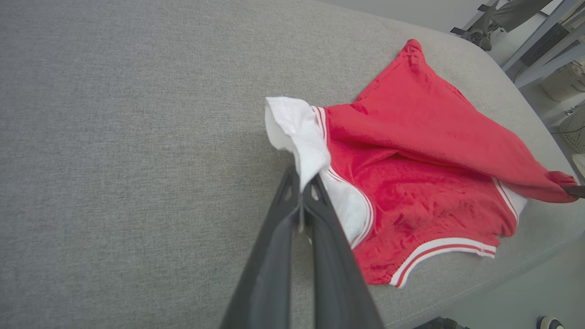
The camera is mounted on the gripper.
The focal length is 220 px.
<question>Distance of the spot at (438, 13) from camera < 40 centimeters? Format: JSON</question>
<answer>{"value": false}</answer>
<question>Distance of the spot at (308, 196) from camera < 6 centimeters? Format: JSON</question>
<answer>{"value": false}</answer>
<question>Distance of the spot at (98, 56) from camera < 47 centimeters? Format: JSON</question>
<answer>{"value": true}</answer>
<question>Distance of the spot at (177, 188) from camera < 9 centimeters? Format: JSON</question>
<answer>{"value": false}</answer>
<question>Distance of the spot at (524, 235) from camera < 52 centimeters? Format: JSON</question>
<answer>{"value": true}</answer>
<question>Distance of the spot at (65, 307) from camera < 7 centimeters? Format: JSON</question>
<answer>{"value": false}</answer>
